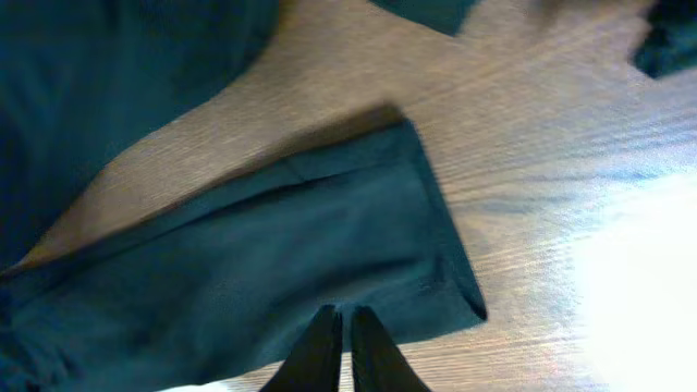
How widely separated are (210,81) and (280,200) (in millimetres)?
83

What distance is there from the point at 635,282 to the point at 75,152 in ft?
1.189

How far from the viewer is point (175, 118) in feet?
0.743

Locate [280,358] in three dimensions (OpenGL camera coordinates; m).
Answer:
(-0.046, -0.115, -0.247)

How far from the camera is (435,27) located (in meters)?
0.156

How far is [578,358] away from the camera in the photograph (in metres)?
0.186

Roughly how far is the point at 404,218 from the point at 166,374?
0.245m

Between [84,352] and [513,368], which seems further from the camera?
[84,352]

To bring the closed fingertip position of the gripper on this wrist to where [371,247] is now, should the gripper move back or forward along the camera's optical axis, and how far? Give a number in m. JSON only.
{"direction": "forward", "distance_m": 0.109}

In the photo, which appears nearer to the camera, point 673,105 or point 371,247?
point 673,105

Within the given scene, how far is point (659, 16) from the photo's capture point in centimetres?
11.0

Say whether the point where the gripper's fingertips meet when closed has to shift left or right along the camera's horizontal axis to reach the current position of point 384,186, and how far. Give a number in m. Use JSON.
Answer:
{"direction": "right", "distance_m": 0.021}

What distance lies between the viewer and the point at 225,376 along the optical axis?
10.44 inches

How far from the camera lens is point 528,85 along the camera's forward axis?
0.161 metres

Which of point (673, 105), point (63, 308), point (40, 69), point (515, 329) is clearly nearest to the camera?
point (673, 105)

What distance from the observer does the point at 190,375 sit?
279 mm

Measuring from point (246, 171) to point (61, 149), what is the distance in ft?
0.528

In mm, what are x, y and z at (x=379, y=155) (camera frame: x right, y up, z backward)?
(18, 21, -183)

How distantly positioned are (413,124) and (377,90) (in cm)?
2.7

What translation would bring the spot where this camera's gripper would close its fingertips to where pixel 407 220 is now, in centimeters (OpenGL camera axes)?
(3.4, 2.1, -9.8)

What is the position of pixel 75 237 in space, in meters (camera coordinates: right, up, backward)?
(-0.225, -0.036, -0.292)

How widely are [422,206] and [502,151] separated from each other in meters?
0.048

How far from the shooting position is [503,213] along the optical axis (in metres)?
0.180

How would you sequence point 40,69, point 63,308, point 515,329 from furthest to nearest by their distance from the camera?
1. point 63,308
2. point 40,69
3. point 515,329

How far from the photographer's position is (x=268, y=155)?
0.701 feet

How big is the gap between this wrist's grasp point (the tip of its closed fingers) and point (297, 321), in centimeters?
14.6

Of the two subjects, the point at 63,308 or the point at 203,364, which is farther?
the point at 63,308
